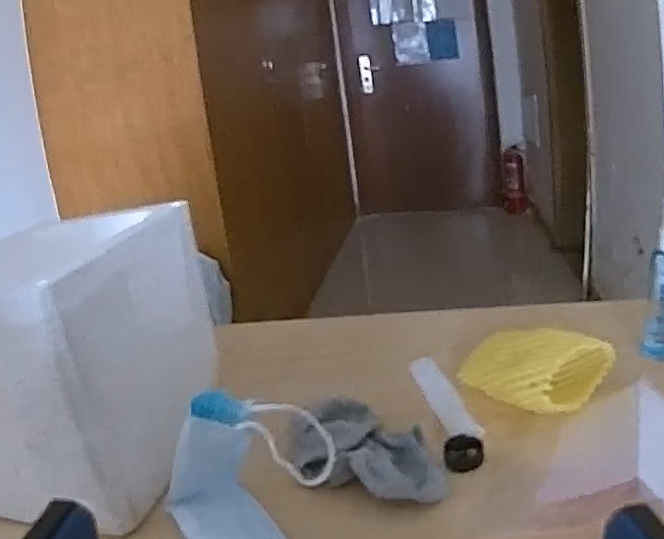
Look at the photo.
- Guess how far the face mask at (223,496) is from the lens. Measure in meters.
- 0.34 meters.
- So which is further, the spot at pixel (296,313) or the spot at pixel (36,145)?
- The spot at pixel (296,313).
- Of the spot at pixel (121,432) and the spot at pixel (420,244), is the latter farther from the camera? (Y/N)
- Y.
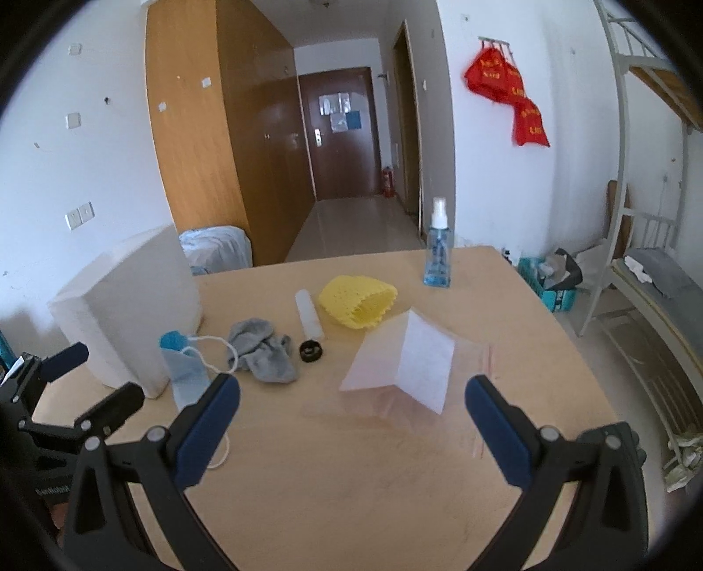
- Guess how far the spot at pixel (393,475) is from the lens. Measure in meters.
- 0.18 meters.
- So which is further, the spot at pixel (353,239) or the spot at pixel (383,95)?
- The spot at pixel (383,95).
- Of the spot at pixel (556,305) and the spot at pixel (337,308), is the latter farther from the camera? (Y/N)
- N.
